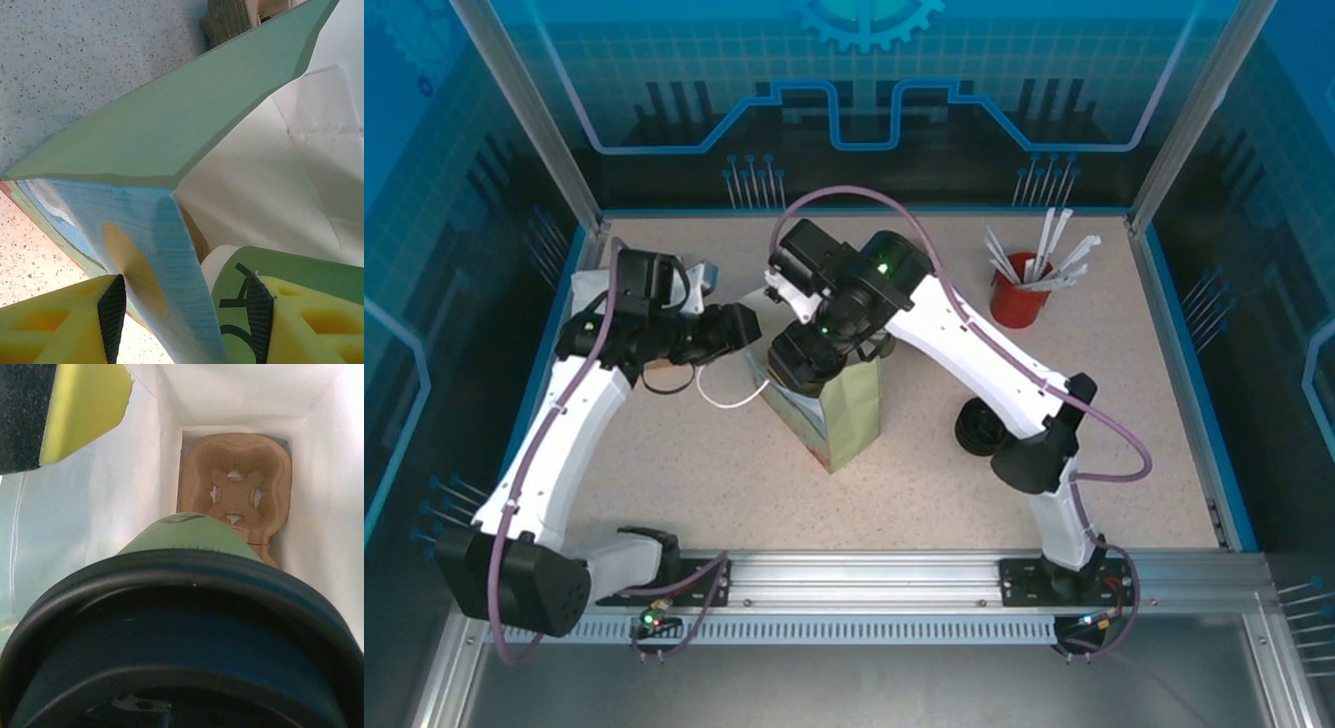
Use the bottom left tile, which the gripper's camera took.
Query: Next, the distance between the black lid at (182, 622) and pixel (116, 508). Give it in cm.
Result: About 12.3 centimeters
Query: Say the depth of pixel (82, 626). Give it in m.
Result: About 0.055 meters
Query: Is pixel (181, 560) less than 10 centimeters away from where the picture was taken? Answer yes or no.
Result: Yes
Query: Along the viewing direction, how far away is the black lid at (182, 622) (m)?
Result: About 0.050 meters
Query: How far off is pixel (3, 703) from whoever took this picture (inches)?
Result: About 2.4 inches
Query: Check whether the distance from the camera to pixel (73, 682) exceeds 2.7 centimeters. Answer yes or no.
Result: Yes
